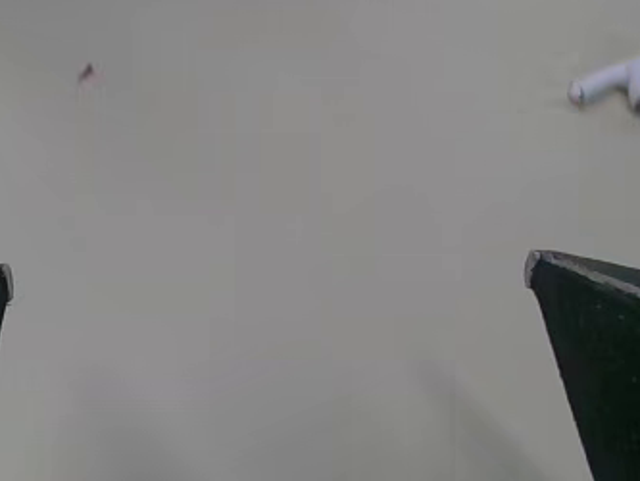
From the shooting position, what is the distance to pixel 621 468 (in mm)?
87

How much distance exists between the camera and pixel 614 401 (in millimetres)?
88

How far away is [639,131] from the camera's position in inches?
9.16

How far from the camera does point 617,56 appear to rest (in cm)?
24.7
